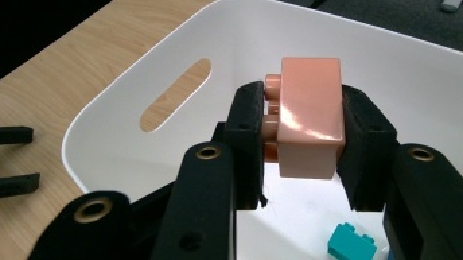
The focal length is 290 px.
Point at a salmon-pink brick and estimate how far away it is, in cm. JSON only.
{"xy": [311, 117], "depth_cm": 9.3}
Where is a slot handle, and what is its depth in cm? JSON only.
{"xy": [176, 93], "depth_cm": 39.3}
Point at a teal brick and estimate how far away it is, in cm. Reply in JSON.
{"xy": [351, 243], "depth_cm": 22.1}
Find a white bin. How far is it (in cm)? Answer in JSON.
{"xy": [434, 63], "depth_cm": 18.6}
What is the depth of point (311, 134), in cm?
9.0
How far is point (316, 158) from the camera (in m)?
0.09
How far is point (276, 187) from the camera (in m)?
0.29
